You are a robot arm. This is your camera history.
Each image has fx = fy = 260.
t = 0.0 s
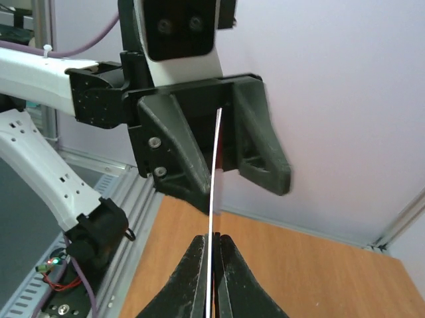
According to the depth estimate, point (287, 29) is 0.519 m from the camera.
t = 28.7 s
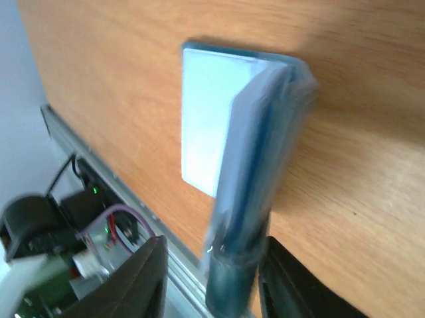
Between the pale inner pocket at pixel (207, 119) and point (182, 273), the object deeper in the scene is point (182, 273).
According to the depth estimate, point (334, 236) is 0.142 m from the camera.
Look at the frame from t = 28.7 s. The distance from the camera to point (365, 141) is 0.111 m.
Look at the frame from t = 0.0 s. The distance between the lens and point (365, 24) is 0.501 m.
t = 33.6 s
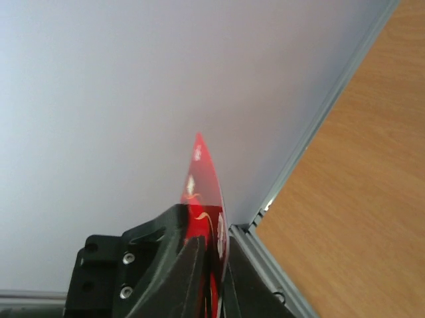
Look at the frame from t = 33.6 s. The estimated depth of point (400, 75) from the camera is 0.471 m.
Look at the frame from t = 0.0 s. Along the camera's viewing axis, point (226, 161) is 0.192 m out.
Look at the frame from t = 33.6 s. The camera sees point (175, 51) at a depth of 0.470 m.
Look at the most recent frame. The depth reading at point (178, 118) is 0.527 m.
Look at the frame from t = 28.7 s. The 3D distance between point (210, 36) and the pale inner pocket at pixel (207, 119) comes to 0.052 m.
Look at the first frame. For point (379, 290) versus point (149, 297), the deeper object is point (379, 290).
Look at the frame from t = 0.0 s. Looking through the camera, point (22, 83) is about 0.304 m away.
